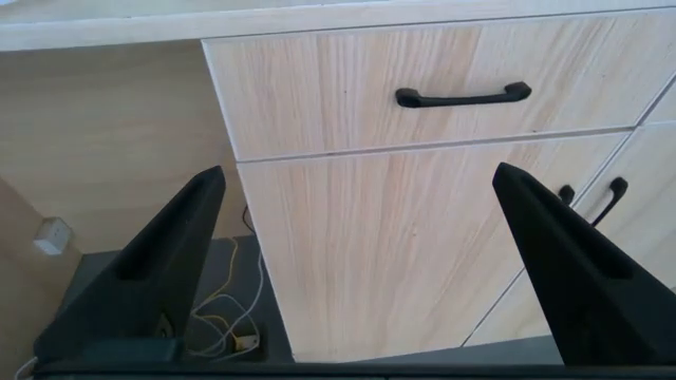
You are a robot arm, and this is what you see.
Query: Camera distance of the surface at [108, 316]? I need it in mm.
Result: The surface at [108, 316] sits about 65 millimetres away.
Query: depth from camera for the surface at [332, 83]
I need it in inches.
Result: The surface at [332, 83] sits about 12.8 inches away.
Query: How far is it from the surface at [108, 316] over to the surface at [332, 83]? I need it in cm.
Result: About 29.1 centimetres, straight-line.
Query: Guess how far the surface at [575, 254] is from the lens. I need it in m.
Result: The surface at [575, 254] sits about 0.082 metres away.
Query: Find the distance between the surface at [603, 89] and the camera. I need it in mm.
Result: Roughly 388 millimetres.
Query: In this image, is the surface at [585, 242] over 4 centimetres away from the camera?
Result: Yes.
